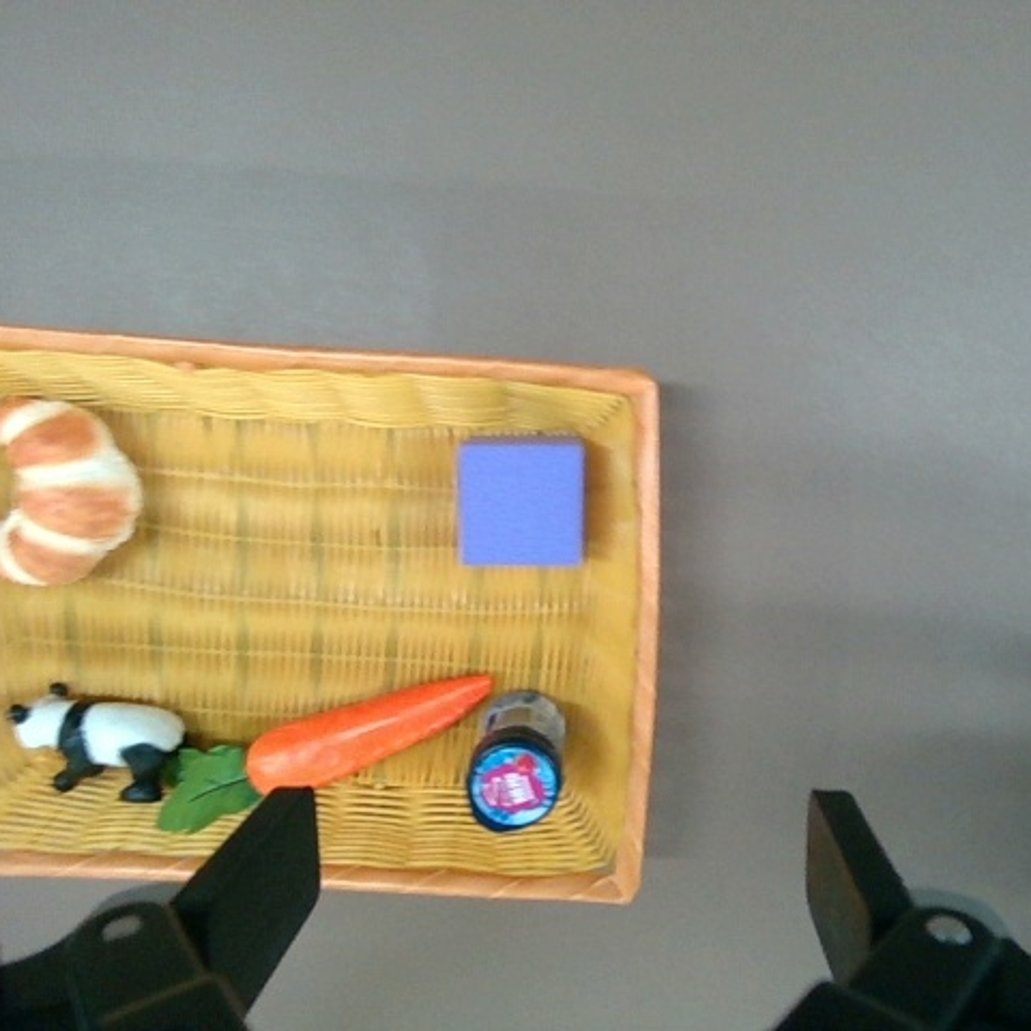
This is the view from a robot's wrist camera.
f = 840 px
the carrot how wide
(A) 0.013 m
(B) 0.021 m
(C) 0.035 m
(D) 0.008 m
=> C
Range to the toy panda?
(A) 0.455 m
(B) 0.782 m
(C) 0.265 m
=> A
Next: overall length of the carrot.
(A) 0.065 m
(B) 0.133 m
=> B
